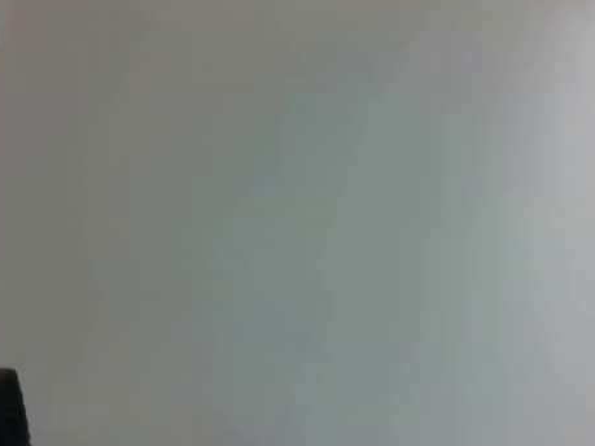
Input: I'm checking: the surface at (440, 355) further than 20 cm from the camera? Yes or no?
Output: Yes.
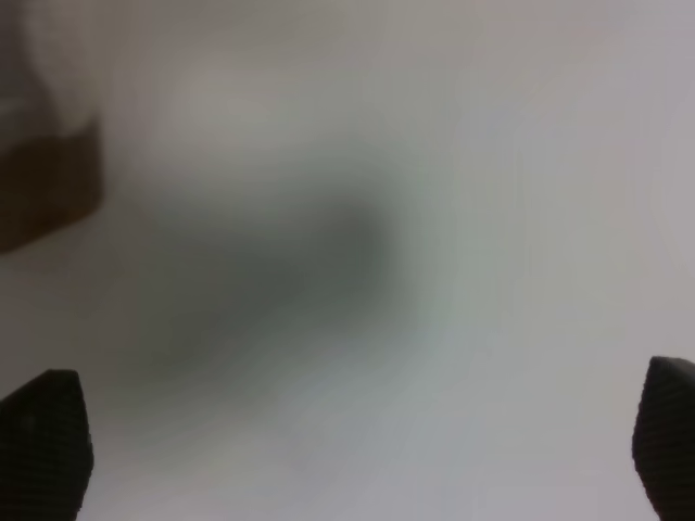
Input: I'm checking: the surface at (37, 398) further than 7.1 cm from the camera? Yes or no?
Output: Yes.
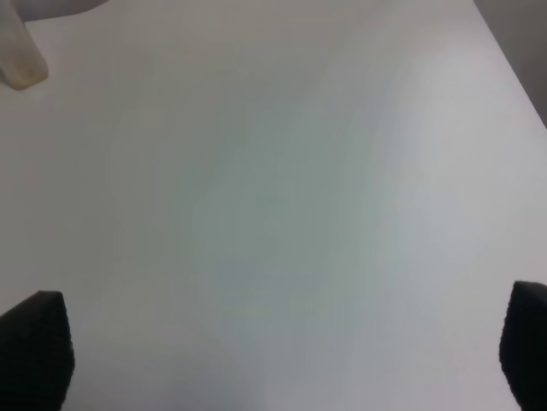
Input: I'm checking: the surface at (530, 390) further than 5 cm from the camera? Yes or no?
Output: Yes.
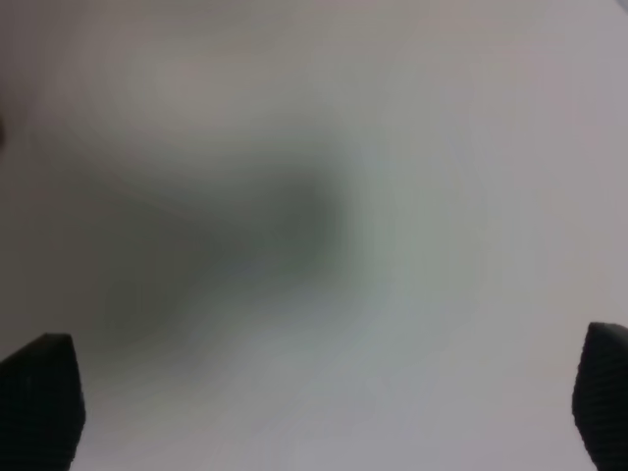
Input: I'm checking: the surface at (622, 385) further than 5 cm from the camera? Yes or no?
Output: Yes.
